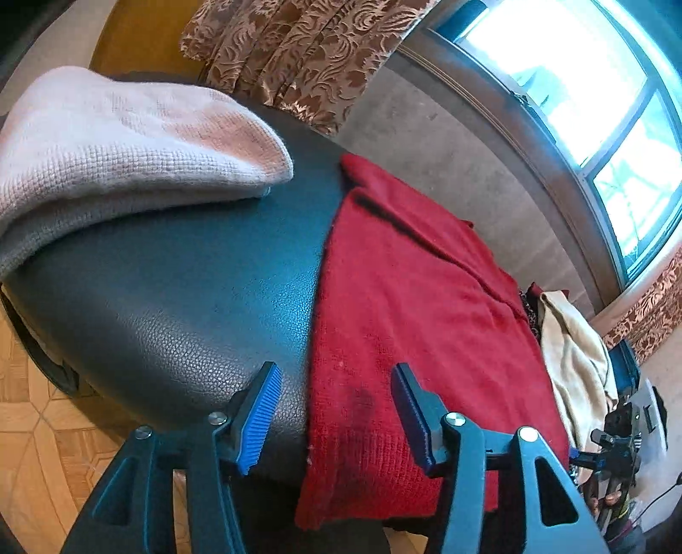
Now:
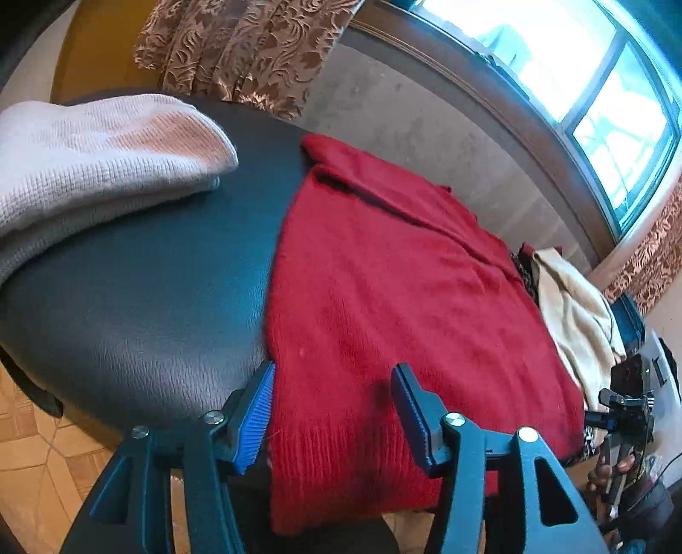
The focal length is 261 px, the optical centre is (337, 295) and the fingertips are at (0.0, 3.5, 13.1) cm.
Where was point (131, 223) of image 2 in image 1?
[181, 216]
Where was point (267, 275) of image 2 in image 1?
[312, 290]
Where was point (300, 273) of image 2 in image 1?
[343, 293]
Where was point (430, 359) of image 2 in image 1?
[445, 383]
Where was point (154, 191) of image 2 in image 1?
[212, 189]
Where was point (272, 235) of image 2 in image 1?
[317, 249]
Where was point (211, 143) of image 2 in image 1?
[271, 152]
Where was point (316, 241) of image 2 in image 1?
[356, 262]
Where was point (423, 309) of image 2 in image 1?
[442, 337]
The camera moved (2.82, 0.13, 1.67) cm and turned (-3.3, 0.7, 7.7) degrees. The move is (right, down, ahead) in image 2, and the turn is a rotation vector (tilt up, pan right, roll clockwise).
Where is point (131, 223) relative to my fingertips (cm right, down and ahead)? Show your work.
Same point in image 1: (181, 216)
Lens distortion: too large to triangulate
Estimated depth ~ 14.7 cm
Right of the camera ~ -15.7 cm
Down from the camera ~ -5.5 cm
Offset = (right, down, depth) - fingertips = (-15.7, -5.5, 14.7) - (0.0, 3.5, 13.1) = (-15.7, -9.0, 1.6) cm
Is that point where the fingertips would close? no
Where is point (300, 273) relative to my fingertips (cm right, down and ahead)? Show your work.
Same point in image 1: (343, 293)
Lens distortion: small
Corrected for the turn = (343, 293) rotated by (3.3, -0.7, -7.7) degrees = (338, 277)
Shift in x = 338 - 300 = 38 px
Pixels from centre = 338 - 337 = 1 px
Depth = (focal length * move right - pixels from centre * move ahead) / shift = (261 * 2.82 - 1 * 1.67) / 38 = (736.02 - 1.67) / 38 = 734.35 / 38 = 19.3 cm
Right of the camera = (x - centre x) * depth / focal length = (300 - 337) * 19.3 / 261 = -2.7 cm
Down from the camera = (y - centre y) * depth / focal length = (273 - 295) * 19.3 / 261 = -1.6 cm
Offset = (right, down, depth) - fingertips = (-2.7, -1.6, 19.3) - (0.0, 3.5, 13.1) = (-2.7, -5.1, 6.2) cm
Is that point where the fingertips would close? no
